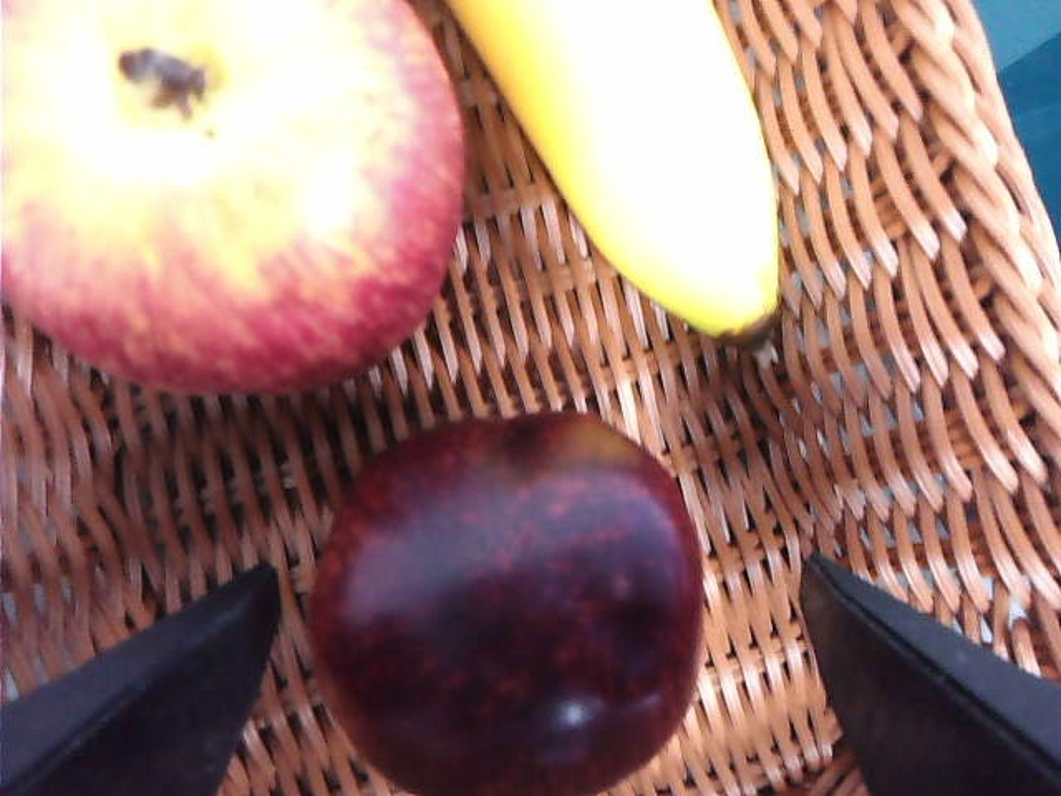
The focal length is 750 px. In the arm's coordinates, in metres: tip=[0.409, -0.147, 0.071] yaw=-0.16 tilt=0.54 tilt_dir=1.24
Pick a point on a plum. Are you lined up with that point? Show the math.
Plum: at (509, 601)
Where the gripper would land: (549, 579)
Error right in the picture ~ -0.008 m
Error up in the picture ~ -0.001 m
Picture right, in the arm's axes = (cos(yaw), sin(yaw)) = (cos(-0.16), sin(-0.16)) = (0.987, -0.159)
Picture up, in the arm's axes = (-sin(yaw), cos(yaw)) = (0.159, 0.987)
Move = error right * picture right + error up * picture up = -0.008 * (0.987, -0.159) + (-0.001) * (0.159, 0.987) = (-0.008, 0.000) m
Goal = tip + move = (0.409, -0.147) + (-0.008, 0.000) = (0.401, -0.147) m
Distance to move = sqrt((-0.008)**2 + 0.000**2) = 0.008 m
Lined up (within 0.02 m)? 0.008 < 0.02, so yes
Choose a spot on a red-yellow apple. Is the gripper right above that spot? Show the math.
Red-yellow apple: at (216, 183)
Where the gripper would land: (549, 579)
Error right in the picture ~ -0.043 m
Error up in the picture ~ 0.050 m
Picture right, in the arm's axes = (cos(yaw), sin(yaw)) = (cos(-0.16), sin(-0.16)) = (0.987, -0.159)
Picture up, in the arm's axes = (-sin(yaw), cos(yaw)) = (0.159, 0.987)
Move = error right * picture right + error up * picture up = -0.043 * (0.987, -0.159) + 0.050 * (0.159, 0.987) = (-0.034, 0.056) m
Goal = tip + move = (0.409, -0.147) + (-0.034, 0.056) = (0.375, -0.091) m
Distance to move = sqrt((-0.034)**2 + 0.056**2) = 0.066 m
Lined up (within 0.02 m)? 0.066 >= 0.02, so no
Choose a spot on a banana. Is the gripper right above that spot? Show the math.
Banana: at (639, 150)
Where the gripper would land: (549, 579)
Error right in the picture ~ 0.016 m
Error up in the picture ~ 0.073 m
Picture right, in the arm's axes = (cos(yaw), sin(yaw)) = (cos(-0.16), sin(-0.16)) = (0.987, -0.159)
Picture up, in the arm's axes = (-sin(yaw), cos(yaw)) = (0.159, 0.987)
Move = error right * picture right + error up * picture up = 0.016 * (0.987, -0.159) + 0.073 * (0.159, 0.987) = (0.027, 0.070) m
Goal = tip + move = (0.409, -0.147) + (0.027, 0.070) = (0.436, -0.077) m
Distance to move = sqrt(0.027**2 + 0.070**2) = 0.075 m
Lined up (within 0.02 m)? 0.075 >= 0.02, so no
